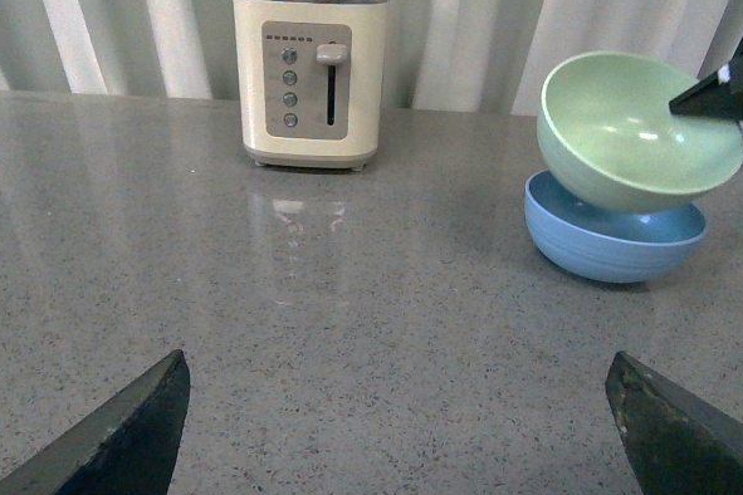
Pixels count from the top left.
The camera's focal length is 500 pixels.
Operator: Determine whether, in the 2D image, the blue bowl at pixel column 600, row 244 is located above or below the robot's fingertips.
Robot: The blue bowl at pixel column 600, row 244 appears above the robot's fingertips in the 2D image.
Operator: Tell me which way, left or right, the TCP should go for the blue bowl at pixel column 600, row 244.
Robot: Right, as far as I can tell.
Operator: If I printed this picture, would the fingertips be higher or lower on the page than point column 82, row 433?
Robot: The fingertips are higher in the picture.
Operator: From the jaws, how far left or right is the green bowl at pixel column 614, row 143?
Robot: About 20.8 centimetres to the right, I think.
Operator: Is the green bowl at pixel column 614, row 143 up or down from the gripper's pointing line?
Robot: The gripper should go down.
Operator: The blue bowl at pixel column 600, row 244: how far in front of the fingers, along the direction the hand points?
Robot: 22.3 centimetres along the approach axis.
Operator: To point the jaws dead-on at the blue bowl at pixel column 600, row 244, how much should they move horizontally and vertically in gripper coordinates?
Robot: The gripper should go 16.4 centimetres to the right and 8.9 centimetres down.
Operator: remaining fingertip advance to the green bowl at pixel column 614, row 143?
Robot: That'd be 32.0 centimetres.
